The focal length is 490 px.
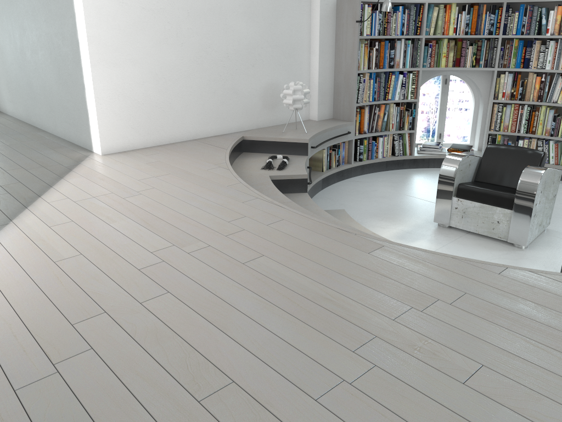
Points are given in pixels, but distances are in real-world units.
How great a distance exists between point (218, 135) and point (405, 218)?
207cm

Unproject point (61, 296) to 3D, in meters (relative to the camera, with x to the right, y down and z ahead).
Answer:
(-0.91, 0.42, 2.02)

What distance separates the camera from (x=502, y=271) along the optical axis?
223 centimetres

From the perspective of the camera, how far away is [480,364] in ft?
5.27

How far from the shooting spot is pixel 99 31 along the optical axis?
4026 millimetres

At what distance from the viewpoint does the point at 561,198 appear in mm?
5257

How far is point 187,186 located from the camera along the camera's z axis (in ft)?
11.3

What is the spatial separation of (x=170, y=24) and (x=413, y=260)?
3260 mm

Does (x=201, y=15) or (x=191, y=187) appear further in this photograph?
(x=201, y=15)

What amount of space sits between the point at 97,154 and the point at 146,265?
7.78 feet

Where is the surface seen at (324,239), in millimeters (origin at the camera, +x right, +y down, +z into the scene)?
(230, 228, 2560)

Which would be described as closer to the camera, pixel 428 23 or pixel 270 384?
pixel 270 384

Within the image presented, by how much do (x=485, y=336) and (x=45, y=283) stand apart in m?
1.81

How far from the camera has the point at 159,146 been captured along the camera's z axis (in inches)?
180

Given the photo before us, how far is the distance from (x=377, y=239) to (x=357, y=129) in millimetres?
3553

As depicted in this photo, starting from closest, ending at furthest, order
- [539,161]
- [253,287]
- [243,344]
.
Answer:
[243,344] → [253,287] → [539,161]

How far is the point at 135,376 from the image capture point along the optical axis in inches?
61.4

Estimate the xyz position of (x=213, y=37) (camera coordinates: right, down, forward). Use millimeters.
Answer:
(-659, -1554, 4769)

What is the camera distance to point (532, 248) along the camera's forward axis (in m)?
4.08

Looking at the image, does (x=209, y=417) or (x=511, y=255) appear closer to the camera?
(x=209, y=417)

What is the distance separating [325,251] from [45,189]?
6.90 feet

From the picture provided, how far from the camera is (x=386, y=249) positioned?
96.2 inches

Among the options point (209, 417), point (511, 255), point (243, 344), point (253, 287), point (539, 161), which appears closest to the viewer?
point (209, 417)
